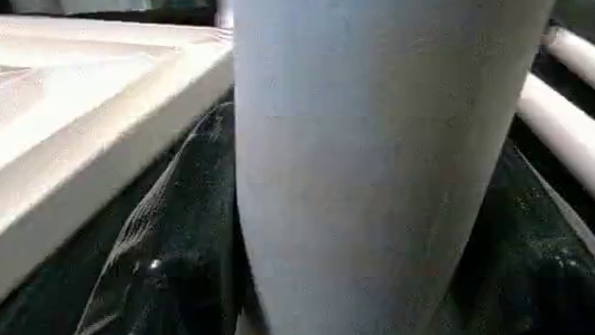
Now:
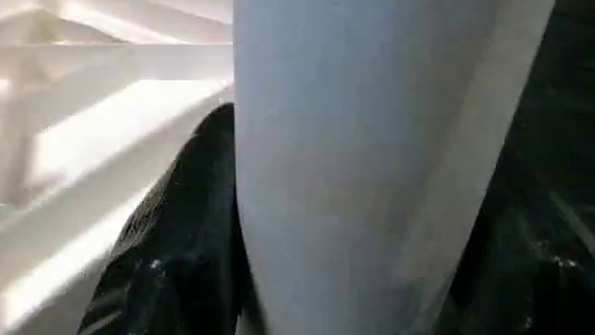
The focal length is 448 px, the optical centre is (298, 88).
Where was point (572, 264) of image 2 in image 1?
on the gripper
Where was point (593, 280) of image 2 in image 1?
on the gripper
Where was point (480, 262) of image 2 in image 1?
on the gripper
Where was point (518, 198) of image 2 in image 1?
on the gripper
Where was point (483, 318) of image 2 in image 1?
on the gripper
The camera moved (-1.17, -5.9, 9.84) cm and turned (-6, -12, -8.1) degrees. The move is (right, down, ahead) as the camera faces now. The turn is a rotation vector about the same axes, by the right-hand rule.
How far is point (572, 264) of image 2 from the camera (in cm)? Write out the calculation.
In image 1: it moves with the camera, so can't triangulate
Depth by eye ≈ 5.5 cm
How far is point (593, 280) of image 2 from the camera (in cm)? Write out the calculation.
In image 1: it moves with the camera, so can't triangulate
Depth by eye ≈ 5.4 cm
